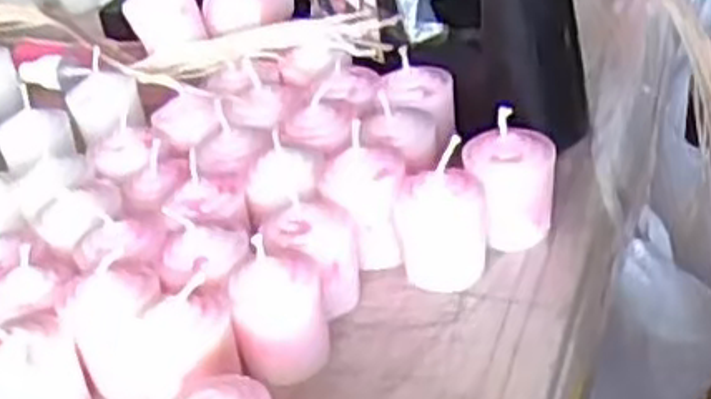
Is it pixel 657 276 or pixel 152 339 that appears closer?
pixel 152 339

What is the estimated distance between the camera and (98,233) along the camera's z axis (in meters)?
0.455

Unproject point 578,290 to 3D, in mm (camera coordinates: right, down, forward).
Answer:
(90, 36, 444)

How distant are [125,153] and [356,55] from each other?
0.129 metres

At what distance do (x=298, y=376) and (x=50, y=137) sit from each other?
244mm

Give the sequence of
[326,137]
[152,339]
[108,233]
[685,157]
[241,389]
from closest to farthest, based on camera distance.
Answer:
[241,389] → [152,339] → [108,233] → [326,137] → [685,157]

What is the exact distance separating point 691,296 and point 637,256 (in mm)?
50

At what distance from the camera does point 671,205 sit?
2.259 ft

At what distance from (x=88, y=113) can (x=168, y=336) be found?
0.245 meters

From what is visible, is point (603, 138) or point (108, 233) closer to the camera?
point (108, 233)

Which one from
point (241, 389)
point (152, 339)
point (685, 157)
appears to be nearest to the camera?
point (241, 389)

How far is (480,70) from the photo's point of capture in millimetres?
519

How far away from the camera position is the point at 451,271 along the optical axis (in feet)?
1.550

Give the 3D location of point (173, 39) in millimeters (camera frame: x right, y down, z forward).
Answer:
(-99, -88, 605)

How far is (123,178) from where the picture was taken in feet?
1.671

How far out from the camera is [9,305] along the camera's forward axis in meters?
0.435

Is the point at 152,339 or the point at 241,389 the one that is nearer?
the point at 241,389

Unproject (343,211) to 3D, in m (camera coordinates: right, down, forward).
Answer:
(-0.005, 0.005, 0.451)

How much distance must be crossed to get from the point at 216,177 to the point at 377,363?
124mm

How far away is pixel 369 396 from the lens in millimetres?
410

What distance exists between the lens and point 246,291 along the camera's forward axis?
0.410m

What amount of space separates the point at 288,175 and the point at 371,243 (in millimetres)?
48

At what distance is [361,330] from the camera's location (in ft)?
1.452
